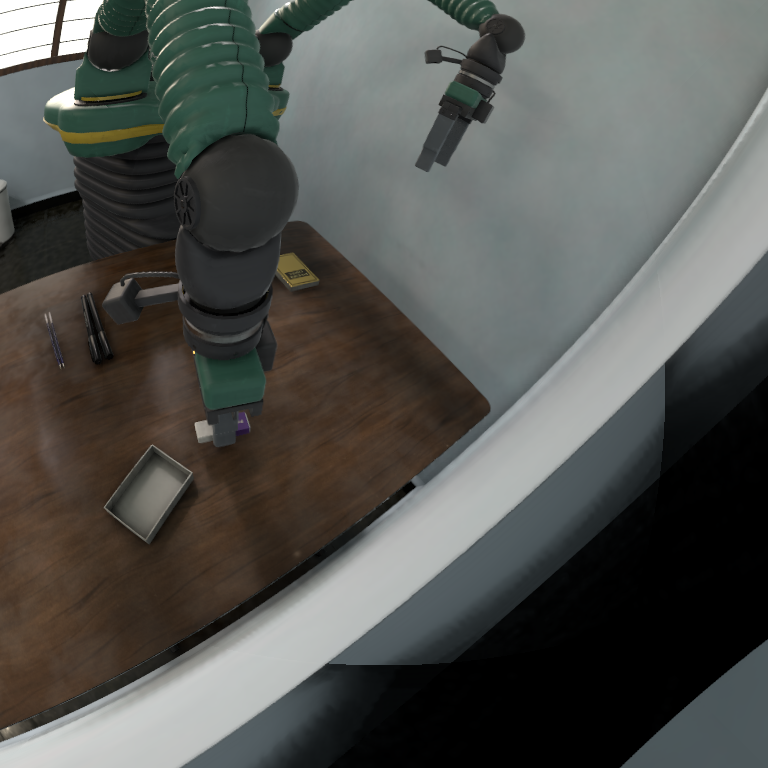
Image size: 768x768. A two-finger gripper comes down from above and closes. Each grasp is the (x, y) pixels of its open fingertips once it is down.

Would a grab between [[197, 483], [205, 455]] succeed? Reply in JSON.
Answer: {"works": false, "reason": "finger_hits_object"}

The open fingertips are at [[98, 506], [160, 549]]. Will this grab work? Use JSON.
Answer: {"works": false, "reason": "off_balance"}

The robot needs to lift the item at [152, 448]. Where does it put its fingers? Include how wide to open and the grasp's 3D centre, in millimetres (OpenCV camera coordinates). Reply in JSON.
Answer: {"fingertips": [[123, 474], [180, 515]], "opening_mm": 82, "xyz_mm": [-249, 118, 313]}

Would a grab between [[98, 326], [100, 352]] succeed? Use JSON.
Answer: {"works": false, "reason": "too_narrow"}

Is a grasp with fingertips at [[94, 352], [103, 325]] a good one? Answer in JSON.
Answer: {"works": false, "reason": "too_narrow"}

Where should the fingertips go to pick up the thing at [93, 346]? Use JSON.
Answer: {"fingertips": [[81, 331], [107, 321]]}

